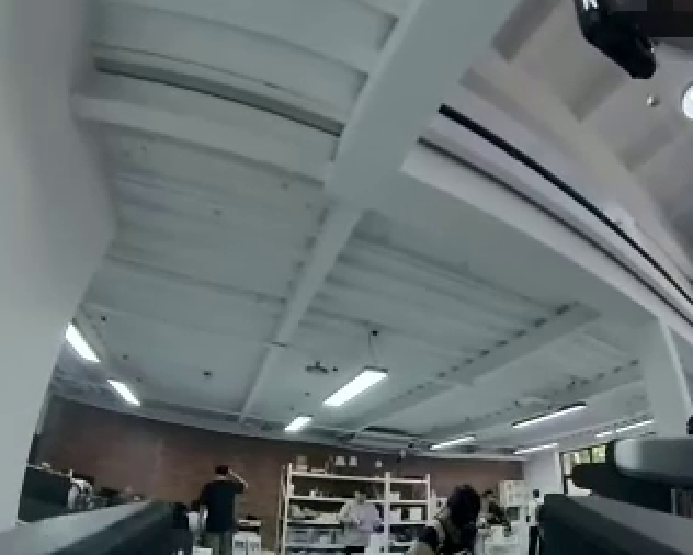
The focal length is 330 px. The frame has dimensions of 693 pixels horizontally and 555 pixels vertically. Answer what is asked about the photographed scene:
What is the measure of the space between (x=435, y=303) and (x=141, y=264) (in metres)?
2.24

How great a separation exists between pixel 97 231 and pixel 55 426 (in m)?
4.74

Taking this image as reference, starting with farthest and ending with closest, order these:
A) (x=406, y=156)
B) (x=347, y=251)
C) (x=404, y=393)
(x=404, y=393) → (x=347, y=251) → (x=406, y=156)

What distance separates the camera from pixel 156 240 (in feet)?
6.79

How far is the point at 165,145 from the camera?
4.988ft

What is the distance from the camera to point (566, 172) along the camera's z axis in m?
4.18

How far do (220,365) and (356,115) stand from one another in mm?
3487

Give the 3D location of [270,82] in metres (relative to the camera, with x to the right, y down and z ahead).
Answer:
(-0.299, -0.782, 1.258)

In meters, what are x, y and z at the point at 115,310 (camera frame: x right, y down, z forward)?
(-2.208, 0.241, 2.827)

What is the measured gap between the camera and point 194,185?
1723mm

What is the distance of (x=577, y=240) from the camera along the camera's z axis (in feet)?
5.74

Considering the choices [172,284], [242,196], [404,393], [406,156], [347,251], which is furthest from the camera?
[404,393]

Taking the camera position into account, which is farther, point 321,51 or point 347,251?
point 347,251

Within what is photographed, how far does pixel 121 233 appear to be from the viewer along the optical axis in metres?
2.02

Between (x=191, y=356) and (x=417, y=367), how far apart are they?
2628 millimetres

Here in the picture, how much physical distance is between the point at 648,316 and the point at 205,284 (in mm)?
3347

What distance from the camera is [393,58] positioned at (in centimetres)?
96.6

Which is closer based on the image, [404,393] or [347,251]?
[347,251]

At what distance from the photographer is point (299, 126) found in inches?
55.35

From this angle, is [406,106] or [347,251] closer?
[406,106]

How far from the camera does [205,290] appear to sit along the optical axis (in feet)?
8.24

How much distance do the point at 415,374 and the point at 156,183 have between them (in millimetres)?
3187

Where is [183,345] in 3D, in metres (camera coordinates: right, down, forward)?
(-1.810, 0.702, 3.410)
